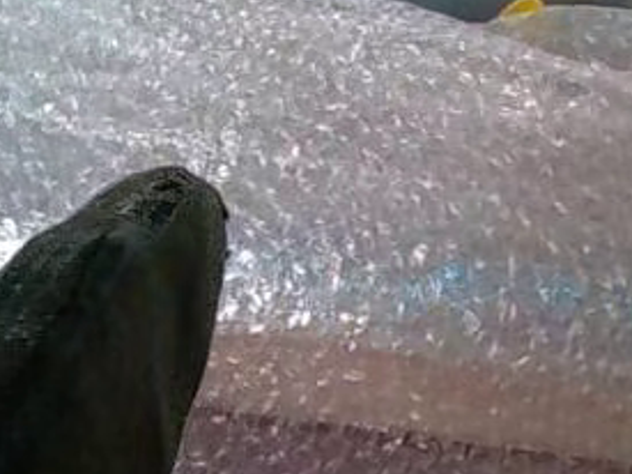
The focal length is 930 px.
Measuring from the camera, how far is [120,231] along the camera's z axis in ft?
0.27

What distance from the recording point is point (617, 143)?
10.90 inches

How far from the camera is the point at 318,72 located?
33.4cm

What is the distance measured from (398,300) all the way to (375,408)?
41mm

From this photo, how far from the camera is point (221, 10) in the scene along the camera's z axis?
389mm

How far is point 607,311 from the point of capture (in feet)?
0.79

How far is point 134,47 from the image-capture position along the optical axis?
38.1cm

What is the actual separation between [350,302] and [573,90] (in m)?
0.11

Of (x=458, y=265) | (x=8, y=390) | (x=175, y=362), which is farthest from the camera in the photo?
(x=458, y=265)

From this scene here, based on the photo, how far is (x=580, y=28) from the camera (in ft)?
1.12

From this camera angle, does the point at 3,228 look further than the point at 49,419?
Yes

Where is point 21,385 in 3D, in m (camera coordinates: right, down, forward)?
(-0.020, 0.010, 0.066)

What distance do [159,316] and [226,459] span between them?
258 millimetres

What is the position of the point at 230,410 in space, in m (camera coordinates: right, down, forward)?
(-0.027, 0.055, 0.308)

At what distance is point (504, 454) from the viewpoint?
0.924 ft

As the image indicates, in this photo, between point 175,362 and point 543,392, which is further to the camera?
point 543,392

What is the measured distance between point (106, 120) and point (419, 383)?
149mm

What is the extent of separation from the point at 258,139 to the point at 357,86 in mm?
42

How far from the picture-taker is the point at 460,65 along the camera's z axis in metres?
0.32

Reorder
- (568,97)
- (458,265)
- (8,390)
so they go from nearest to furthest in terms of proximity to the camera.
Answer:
(8,390) → (458,265) → (568,97)

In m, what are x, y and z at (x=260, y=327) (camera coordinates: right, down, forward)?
(-0.015, 0.026, 0.276)

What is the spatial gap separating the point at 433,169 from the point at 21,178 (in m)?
0.14

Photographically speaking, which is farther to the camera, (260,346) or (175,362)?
(260,346)
